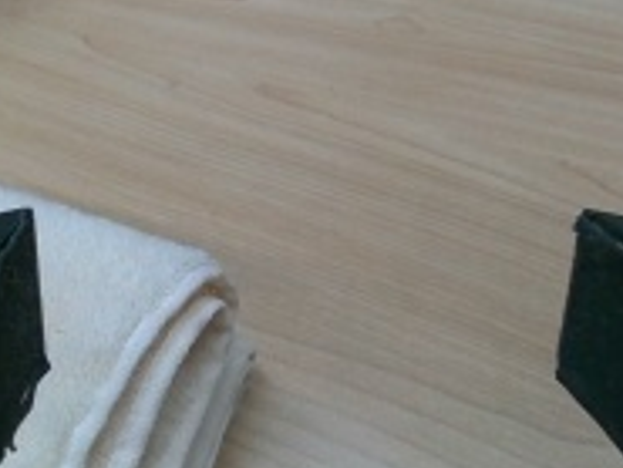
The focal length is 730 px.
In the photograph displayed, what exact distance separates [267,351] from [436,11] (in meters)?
0.174

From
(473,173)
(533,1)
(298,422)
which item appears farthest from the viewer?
(533,1)

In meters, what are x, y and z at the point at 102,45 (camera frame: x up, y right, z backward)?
(0.084, -0.093, -0.314)

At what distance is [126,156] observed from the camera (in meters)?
0.271

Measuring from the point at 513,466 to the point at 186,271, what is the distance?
0.099 meters

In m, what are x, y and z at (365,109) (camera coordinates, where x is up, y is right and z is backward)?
(0.048, 0.020, -0.281)

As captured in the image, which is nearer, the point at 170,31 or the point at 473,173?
the point at 473,173

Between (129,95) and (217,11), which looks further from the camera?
(217,11)

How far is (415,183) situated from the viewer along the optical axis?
25.7 centimetres

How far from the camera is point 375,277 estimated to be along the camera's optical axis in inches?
9.21

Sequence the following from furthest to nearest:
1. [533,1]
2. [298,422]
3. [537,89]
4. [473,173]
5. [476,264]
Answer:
[533,1], [537,89], [473,173], [476,264], [298,422]

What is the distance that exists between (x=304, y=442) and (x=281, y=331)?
1.39 inches

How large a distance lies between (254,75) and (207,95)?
0.022 meters

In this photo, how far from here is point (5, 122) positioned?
28.5cm

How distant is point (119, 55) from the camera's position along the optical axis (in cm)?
30.9

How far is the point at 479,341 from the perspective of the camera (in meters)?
0.219

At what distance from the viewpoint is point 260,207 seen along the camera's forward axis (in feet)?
0.829

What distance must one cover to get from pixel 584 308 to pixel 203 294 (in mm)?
99

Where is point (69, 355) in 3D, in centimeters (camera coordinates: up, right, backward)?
(-2.7, -5.5, -16.2)

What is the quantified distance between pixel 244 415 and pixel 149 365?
53mm

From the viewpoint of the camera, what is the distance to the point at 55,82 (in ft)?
0.982

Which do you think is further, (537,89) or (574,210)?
(537,89)

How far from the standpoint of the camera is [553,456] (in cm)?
19.9
